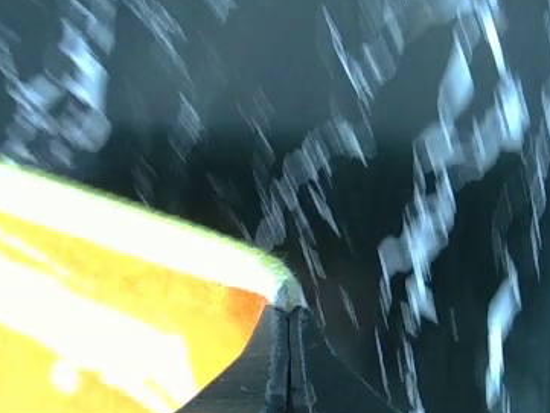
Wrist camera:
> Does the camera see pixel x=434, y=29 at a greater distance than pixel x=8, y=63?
no
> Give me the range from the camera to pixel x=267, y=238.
In this image, the depth of pixel x=267, y=238 is roughly 295 millimetres.
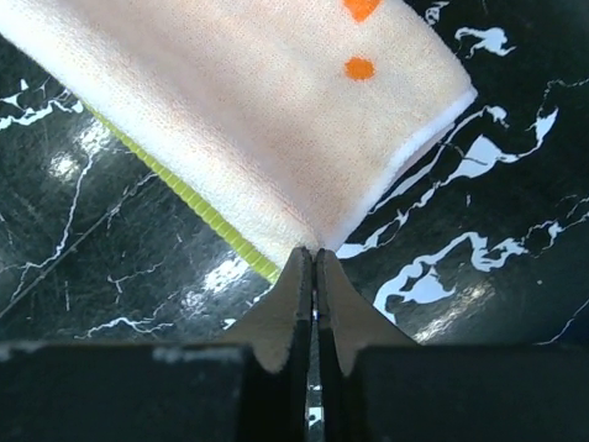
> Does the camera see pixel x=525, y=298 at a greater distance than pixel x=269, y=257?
yes
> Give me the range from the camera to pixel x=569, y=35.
In this image, the depth of pixel x=569, y=35 is roughly 185 millimetres.
